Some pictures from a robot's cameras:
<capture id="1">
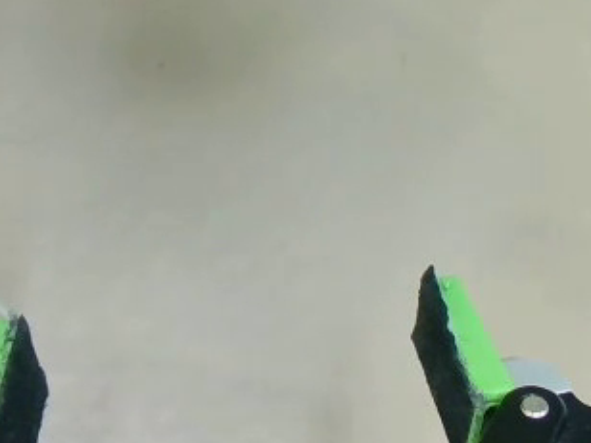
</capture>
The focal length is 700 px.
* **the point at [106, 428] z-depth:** 282 mm.
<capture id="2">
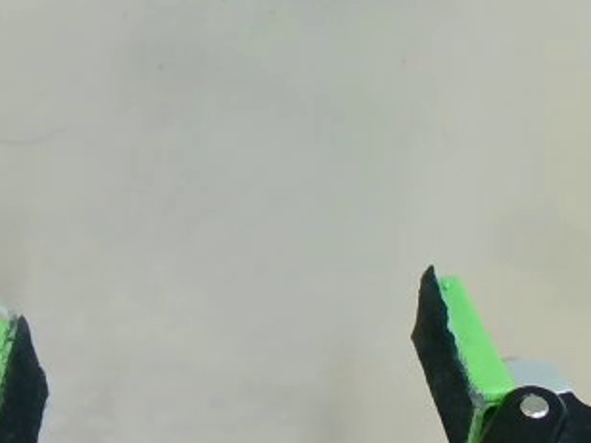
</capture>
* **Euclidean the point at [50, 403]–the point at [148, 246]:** 82 mm.
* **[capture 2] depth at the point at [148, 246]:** 276 mm.
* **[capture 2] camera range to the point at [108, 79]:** 267 mm.
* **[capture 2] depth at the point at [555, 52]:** 286 mm.
